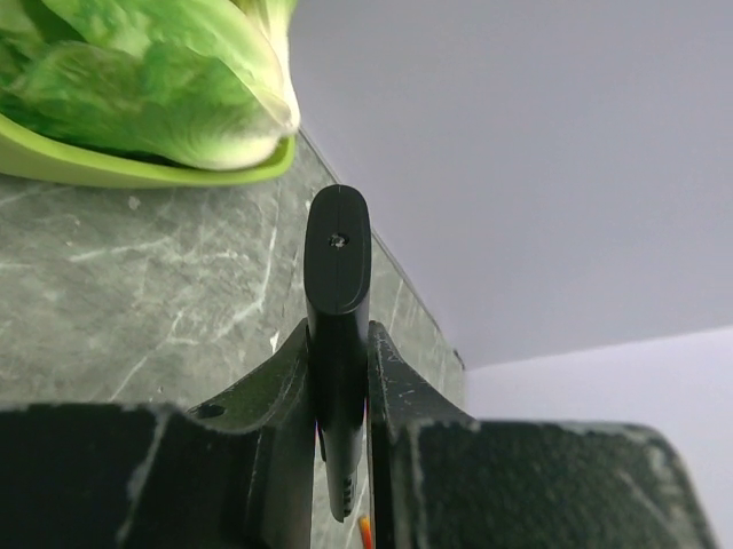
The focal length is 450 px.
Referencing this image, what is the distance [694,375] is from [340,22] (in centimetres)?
84.5

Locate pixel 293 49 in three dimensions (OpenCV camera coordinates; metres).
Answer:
(-0.086, -0.275, 0.538)

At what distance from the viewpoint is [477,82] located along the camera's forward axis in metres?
0.546

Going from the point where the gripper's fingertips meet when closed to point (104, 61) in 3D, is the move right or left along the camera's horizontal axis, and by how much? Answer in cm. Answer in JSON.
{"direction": "left", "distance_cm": 9.6}

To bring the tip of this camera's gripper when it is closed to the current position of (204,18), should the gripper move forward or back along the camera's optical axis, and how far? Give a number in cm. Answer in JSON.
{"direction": "forward", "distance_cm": 7.8}

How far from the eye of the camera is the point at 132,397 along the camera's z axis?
28.6cm

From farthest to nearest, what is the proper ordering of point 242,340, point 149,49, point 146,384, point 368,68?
1. point 368,68
2. point 242,340
3. point 146,384
4. point 149,49

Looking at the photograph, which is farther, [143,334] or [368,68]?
[368,68]

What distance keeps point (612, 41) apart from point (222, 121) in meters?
0.468

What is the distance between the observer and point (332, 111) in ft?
1.955

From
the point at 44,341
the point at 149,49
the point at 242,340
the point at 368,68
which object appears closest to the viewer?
the point at 149,49

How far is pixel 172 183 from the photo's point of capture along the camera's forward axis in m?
0.266

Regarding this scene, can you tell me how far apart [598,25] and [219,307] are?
49.3cm

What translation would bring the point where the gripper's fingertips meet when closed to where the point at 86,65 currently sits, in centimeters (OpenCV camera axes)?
(-10.3, -10.1, 2.4)

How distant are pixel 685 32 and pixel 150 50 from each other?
553mm

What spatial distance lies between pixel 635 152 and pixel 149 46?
614 mm

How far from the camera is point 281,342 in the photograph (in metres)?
0.439

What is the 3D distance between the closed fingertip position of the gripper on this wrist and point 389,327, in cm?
54.6

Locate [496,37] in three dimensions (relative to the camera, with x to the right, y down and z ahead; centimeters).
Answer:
(14.9, -27.2, 50.3)

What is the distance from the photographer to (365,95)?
22.60 inches

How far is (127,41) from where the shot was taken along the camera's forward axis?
181mm

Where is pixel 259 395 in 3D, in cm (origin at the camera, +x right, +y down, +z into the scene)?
(-2.0, 2.2, 8.5)

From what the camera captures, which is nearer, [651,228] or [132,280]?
[132,280]

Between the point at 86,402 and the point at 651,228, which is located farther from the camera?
the point at 651,228

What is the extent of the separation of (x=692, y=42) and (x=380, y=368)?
0.592 m

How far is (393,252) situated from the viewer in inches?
31.07

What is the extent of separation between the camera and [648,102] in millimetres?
539
